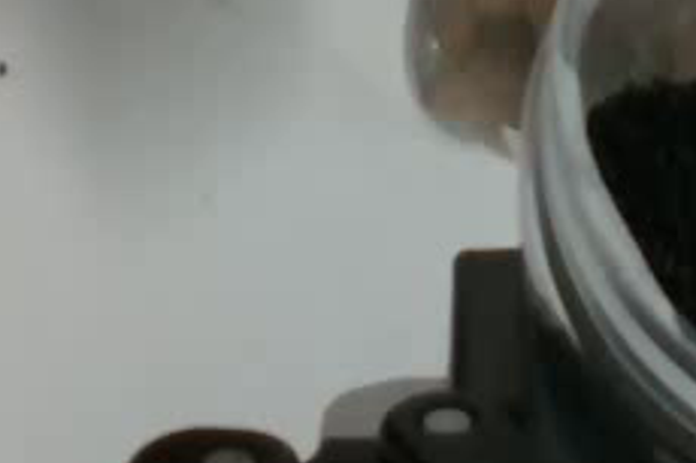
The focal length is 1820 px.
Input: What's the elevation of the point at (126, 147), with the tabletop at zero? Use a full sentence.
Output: Measured up from the tabletop, the point at (126, 147) is at 0.0 centimeters.
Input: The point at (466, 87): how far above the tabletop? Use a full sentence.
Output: Relative to the tabletop, the height of the point at (466, 87) is 1.9 centimeters.
